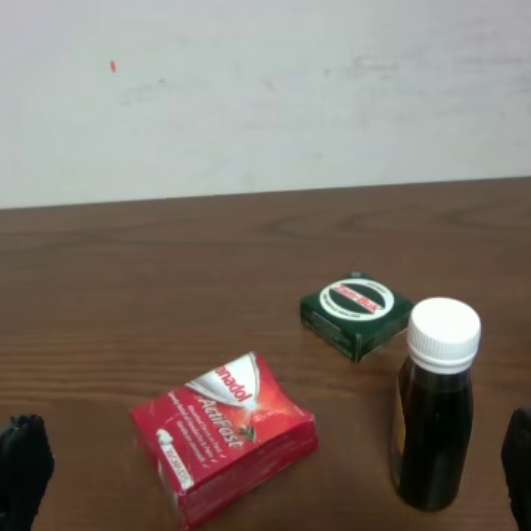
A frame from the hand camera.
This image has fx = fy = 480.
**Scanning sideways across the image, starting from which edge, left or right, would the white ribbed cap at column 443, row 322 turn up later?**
left

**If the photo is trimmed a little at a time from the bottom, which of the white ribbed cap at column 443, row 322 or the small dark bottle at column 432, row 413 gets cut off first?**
the small dark bottle

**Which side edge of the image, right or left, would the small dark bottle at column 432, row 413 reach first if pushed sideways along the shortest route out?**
right

